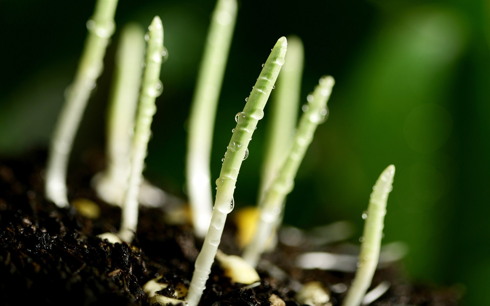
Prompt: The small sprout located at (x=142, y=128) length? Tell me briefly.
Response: Measured end to end, the small sprout located at (x=142, y=128) is approximately 3.1 cm.

